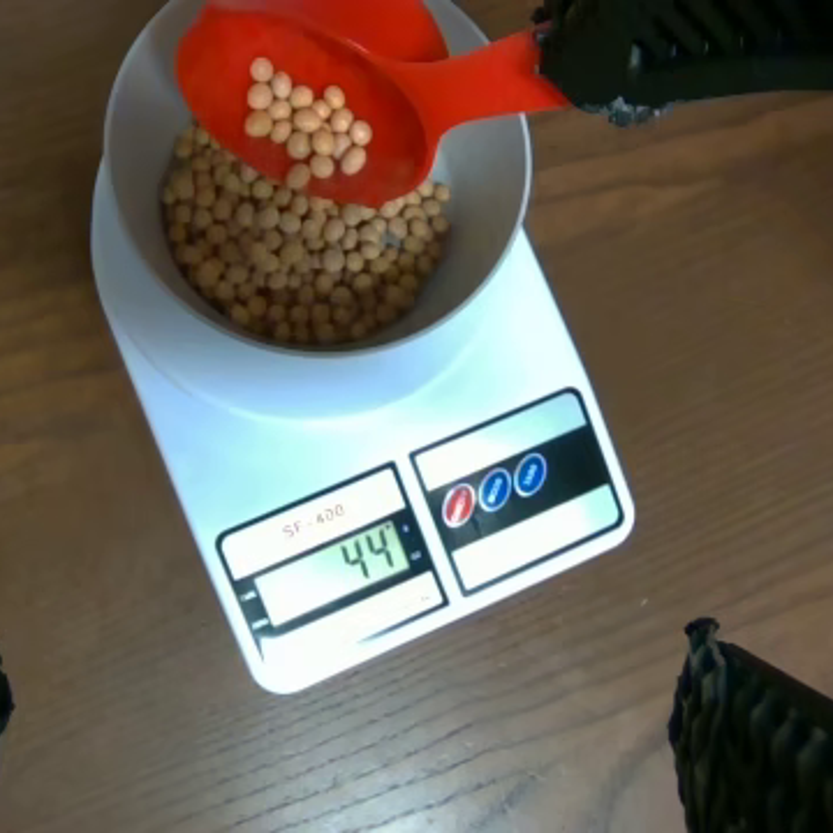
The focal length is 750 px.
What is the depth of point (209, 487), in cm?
25.5
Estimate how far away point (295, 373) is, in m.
0.239
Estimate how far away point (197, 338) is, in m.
0.236
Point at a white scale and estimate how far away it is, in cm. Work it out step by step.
Position in the image: (399, 473)
Edges: (157, 445), (547, 291)
Size in the image = √((547 - 157)² + (445 - 291)²) = 419 px
Actual size ≈ 15.0 cm
Distance from the camera = focal length × actual size / size in the image = 750 × 15.0 / 419 = 26.8 cm
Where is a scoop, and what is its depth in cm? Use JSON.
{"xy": [357, 45], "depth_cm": 17.9}
